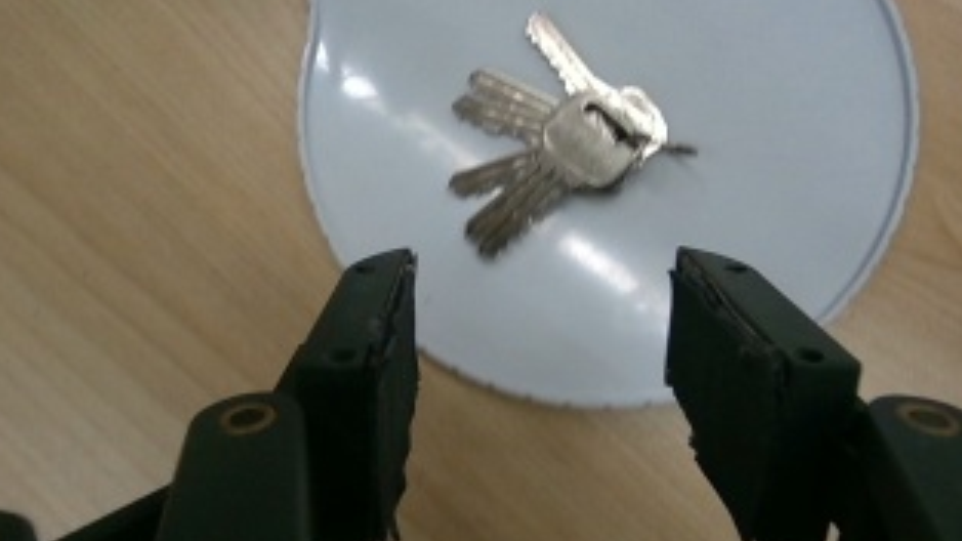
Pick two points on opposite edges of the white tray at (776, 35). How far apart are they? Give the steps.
Real size ≈ 16.7 cm
Edges: (302, 152), (917, 152)
Apparent size = 917 - 302 = 615 px
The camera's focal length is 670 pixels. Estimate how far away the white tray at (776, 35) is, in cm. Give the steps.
Depth = focal length * real size / apparent size = 670 * 16.7 / 615 = 18.2 cm
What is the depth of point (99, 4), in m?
0.212
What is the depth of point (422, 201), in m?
0.184
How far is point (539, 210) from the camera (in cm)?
18.2
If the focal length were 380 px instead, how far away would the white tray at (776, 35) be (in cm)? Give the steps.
Depth = focal length * real size / apparent size = 380 * 16.7 / 615 = 10.3 cm
